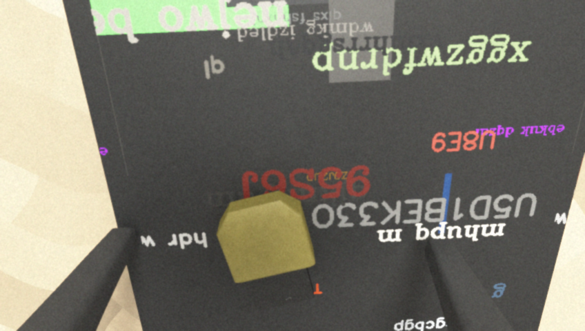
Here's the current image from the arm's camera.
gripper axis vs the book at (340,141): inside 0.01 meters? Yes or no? no
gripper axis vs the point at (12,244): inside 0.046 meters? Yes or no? no
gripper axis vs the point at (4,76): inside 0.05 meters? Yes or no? no
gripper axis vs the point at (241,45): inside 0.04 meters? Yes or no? no
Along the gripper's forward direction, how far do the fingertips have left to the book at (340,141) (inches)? about 0.5 inches
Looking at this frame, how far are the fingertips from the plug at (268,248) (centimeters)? about 0.7 centimeters
